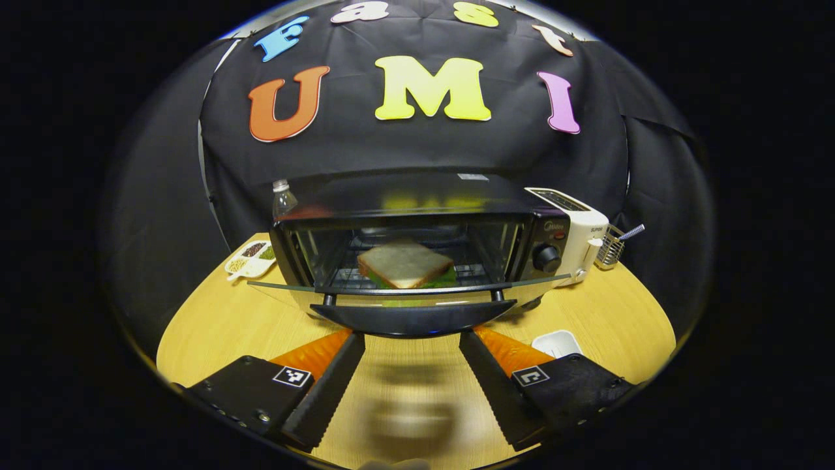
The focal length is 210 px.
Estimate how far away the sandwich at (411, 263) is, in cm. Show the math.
Physical size ≈ 13.2 cm
Edges: (359, 263), (453, 263)
Size in pixels = 453 − 359 = 94 px
Distance from the camera = focal length × physical size ÷ size in pixels = 210 × 13.2 ÷ 94 = 29.5 cm
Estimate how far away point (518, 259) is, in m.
0.21
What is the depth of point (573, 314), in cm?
25.8
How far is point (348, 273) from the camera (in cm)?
32.1
